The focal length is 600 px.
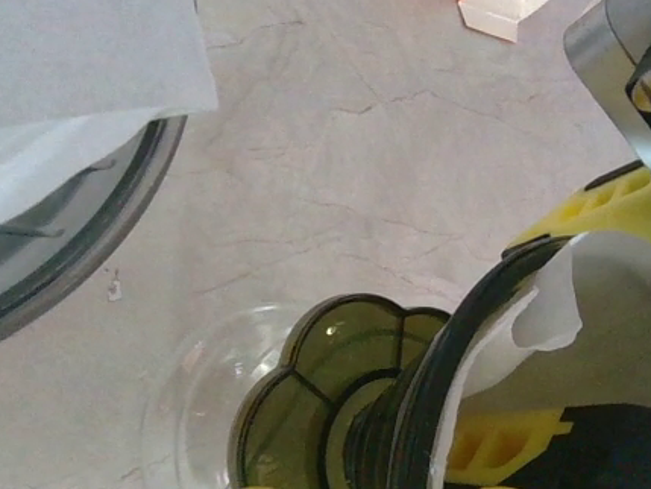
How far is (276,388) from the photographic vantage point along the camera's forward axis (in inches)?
6.19

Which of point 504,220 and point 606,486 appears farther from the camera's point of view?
point 504,220

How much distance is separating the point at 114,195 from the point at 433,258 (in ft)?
0.857

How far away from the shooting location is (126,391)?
23.3 centimetres

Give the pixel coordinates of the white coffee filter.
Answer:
(588, 315)

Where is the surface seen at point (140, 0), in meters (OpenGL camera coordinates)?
(-0.024, 0.032, -0.083)

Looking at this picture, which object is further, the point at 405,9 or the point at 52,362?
the point at 405,9

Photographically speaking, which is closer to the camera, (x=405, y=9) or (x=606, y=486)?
(x=606, y=486)

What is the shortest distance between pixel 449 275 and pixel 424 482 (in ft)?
0.821

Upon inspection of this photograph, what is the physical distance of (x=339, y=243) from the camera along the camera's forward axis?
296mm

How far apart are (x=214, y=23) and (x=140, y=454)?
0.622ft

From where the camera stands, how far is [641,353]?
0.465ft

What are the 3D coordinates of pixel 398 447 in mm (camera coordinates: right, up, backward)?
(12, -33, -96)

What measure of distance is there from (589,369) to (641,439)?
5.5 cm

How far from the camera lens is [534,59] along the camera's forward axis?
1.325 ft

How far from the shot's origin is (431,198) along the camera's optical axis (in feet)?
1.095

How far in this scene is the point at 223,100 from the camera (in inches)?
10.91

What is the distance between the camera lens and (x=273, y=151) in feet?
0.940
